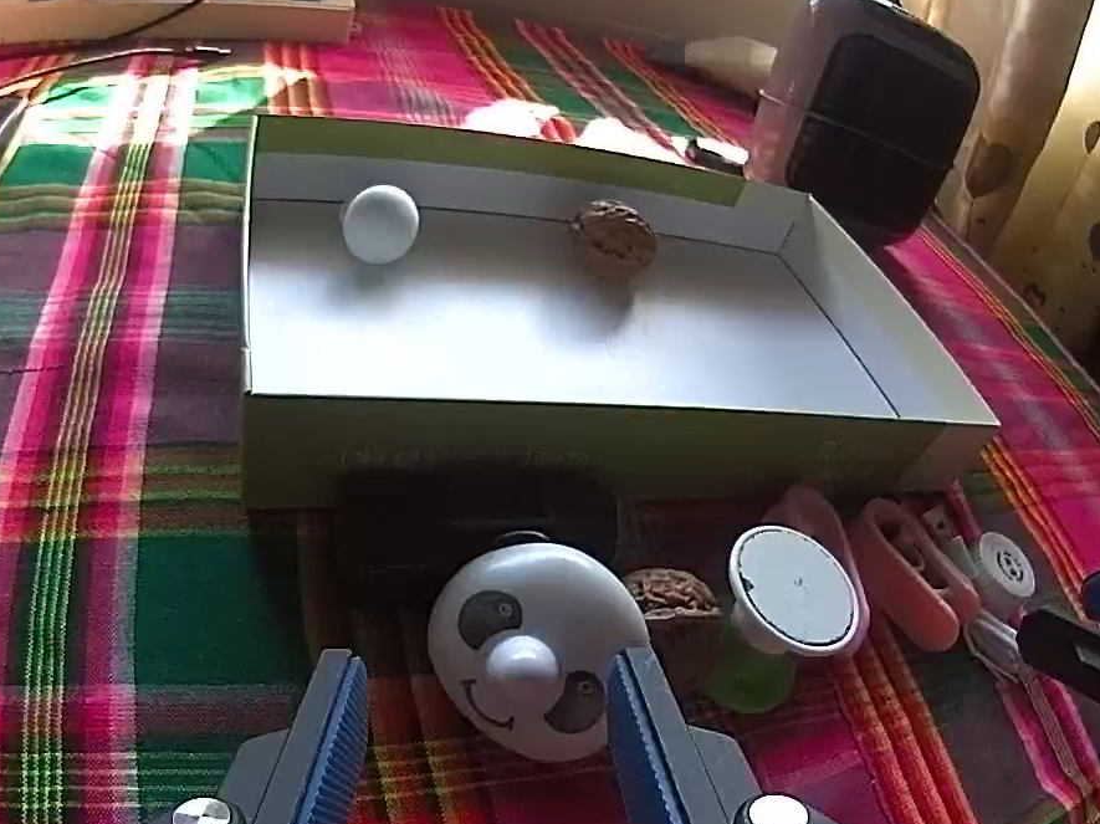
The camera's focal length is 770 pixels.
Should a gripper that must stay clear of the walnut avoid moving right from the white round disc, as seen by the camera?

no

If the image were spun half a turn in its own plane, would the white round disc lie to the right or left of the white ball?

left

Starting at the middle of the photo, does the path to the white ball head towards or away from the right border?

away from

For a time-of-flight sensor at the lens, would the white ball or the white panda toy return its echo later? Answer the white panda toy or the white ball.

the white ball

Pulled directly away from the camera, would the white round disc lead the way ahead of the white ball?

no

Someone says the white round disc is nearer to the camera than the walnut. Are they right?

yes

